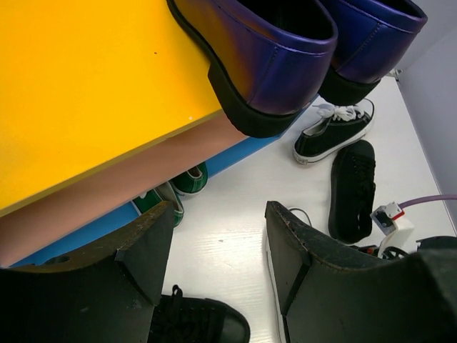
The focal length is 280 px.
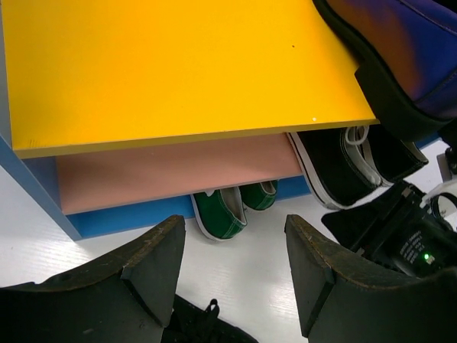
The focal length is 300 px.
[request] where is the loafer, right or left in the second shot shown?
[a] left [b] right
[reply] [b] right
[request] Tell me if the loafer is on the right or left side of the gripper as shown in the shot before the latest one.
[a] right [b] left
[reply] [a] right
